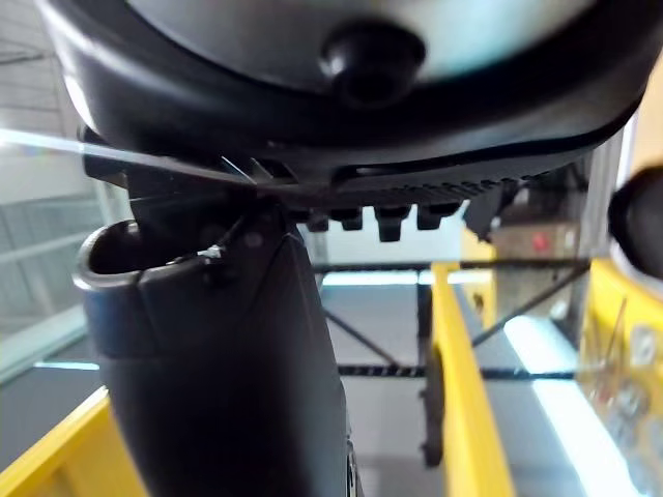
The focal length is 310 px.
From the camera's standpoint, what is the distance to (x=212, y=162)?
0.06 meters

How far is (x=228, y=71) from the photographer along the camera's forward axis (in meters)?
0.05

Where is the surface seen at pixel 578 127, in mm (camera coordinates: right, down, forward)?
(43, -23, 56)

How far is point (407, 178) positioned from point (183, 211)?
0.155 feet

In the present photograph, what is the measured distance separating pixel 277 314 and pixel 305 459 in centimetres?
3.6

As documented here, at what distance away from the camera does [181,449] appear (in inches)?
2.45

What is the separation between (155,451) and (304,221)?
63mm

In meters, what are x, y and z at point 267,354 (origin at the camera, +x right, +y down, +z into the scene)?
(-0.014, 0.021, 0.063)

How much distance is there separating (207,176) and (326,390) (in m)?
0.06

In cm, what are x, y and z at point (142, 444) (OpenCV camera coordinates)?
(-3.9, 3.8, 6.3)

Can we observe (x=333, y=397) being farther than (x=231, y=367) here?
Yes

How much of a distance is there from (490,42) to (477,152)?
0.02 metres

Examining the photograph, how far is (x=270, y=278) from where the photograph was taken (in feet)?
0.21

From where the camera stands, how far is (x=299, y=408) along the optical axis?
0.07m

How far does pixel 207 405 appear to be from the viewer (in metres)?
0.06

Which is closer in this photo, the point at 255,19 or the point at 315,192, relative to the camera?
the point at 255,19

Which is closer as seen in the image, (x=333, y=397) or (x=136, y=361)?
(x=136, y=361)

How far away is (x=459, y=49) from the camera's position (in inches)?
1.81

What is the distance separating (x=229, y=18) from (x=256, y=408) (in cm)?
6.7

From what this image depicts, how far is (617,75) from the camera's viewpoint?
4.8 cm

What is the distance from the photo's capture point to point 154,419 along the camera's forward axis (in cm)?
6.0
